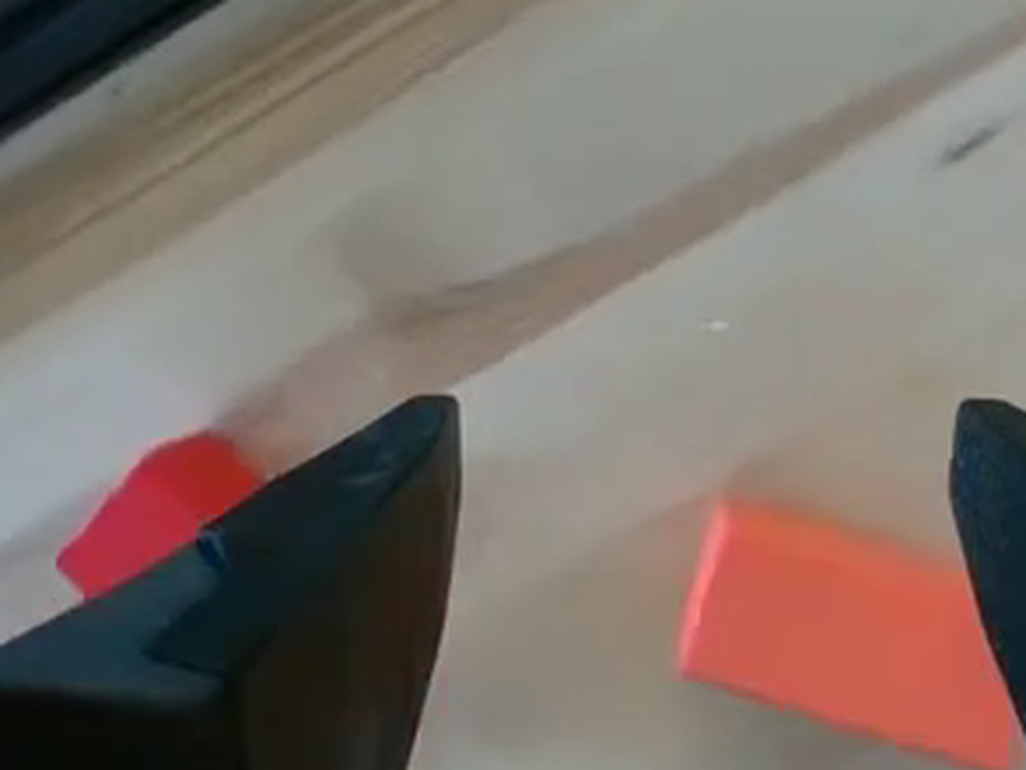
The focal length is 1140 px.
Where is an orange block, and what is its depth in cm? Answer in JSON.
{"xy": [831, 617], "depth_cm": 21.6}
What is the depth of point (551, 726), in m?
0.235
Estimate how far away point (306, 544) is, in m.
0.074
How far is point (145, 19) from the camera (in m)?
0.230
